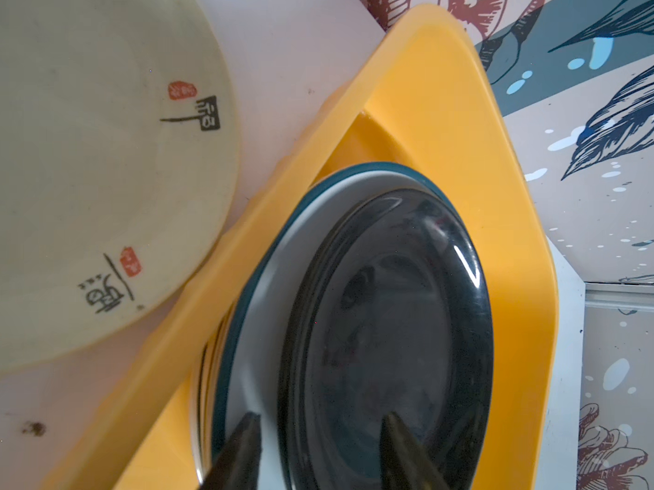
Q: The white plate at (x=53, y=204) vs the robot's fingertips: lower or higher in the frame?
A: Higher.
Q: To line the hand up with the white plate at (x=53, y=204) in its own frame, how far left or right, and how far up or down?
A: Left by 0.090 m / up by 0.052 m.
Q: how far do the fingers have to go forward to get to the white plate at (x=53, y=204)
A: 0.042 m.
